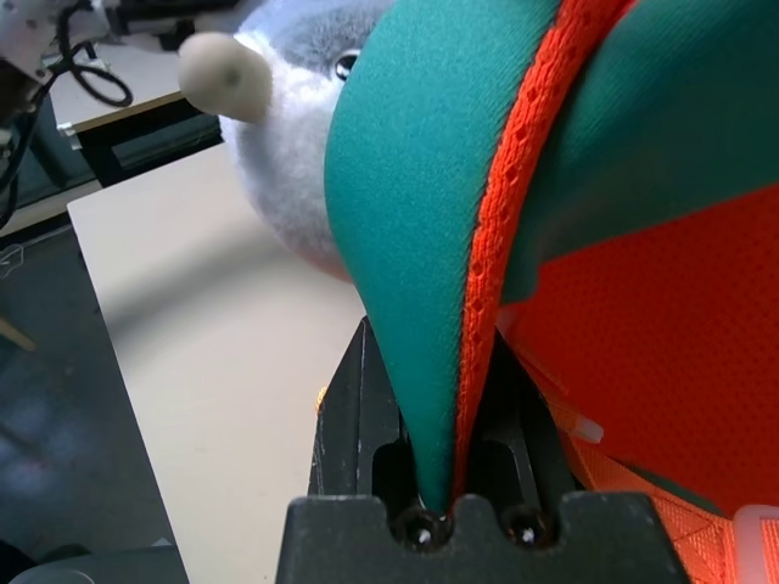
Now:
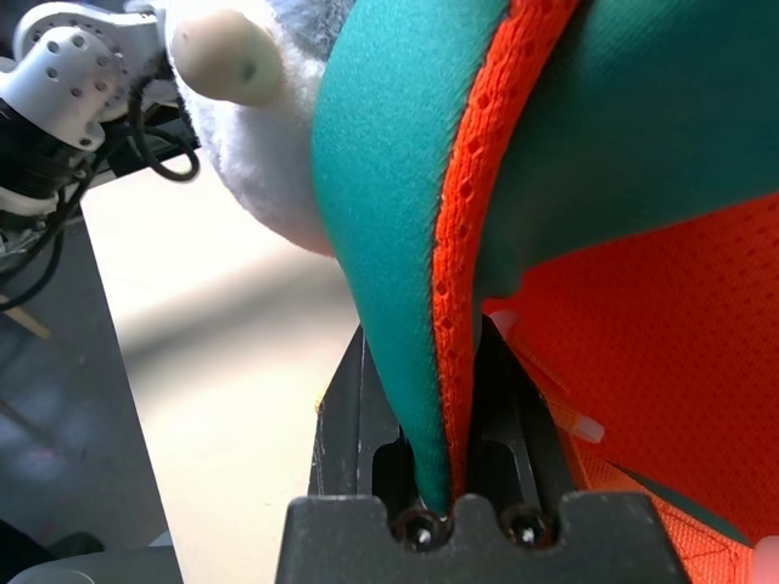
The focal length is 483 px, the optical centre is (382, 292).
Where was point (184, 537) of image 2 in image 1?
[182, 532]
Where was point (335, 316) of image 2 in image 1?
[326, 316]
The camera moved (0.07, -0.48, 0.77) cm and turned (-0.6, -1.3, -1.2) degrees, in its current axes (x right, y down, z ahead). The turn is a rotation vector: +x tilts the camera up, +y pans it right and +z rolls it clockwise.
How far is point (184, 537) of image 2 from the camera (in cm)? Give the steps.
Same point in image 1: (182, 532)
Lens distortion: small
Corrected for the turn = (182, 532) rotated by (0.6, 1.3, 1.2) degrees = (191, 520)
Parallax in y = 520 − 537 = -17 px
Pixels from centre = 520 − 292 = 228 px
Depth = (focal length × move down − pixels from centre × move ahead) ÷ parallax = (483 × (-0.48) − 228 × 0.77) ÷ (-17) = (-231.84 − 175.56) ÷ (-17) = -407.4 ÷ (-17) = 24.0 cm
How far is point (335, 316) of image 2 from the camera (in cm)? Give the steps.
Same point in image 1: (326, 316)
Lens distortion: small
Corrected for the turn = (326, 316) rotated by (0.6, 1.3, 1.2) degrees = (337, 310)
Parallax in y = 310 − 316 = -6 px, too small to triangulate
Depth ≈ 35.5 cm
